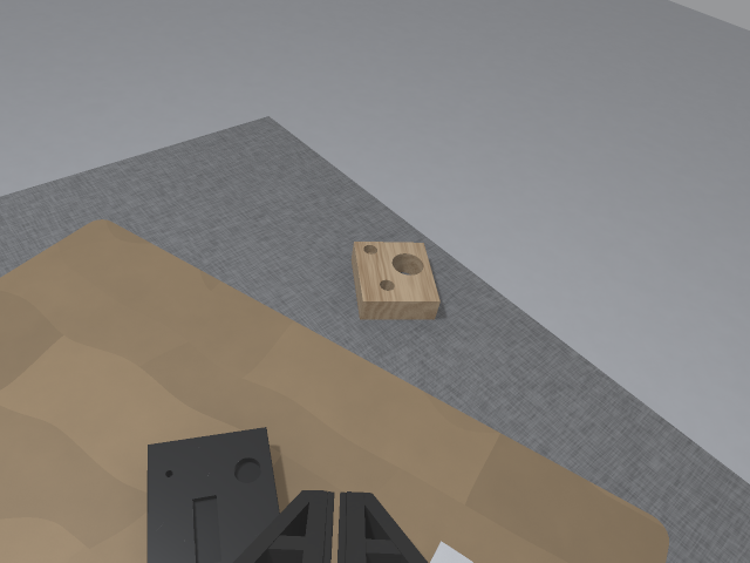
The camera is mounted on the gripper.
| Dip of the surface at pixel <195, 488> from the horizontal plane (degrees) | 0 |
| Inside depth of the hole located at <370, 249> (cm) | 1 |
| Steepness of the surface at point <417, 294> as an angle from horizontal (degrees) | 2 |
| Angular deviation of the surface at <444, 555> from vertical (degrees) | 90 |
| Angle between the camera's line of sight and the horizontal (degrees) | 44 |
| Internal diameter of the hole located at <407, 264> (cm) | 3 |
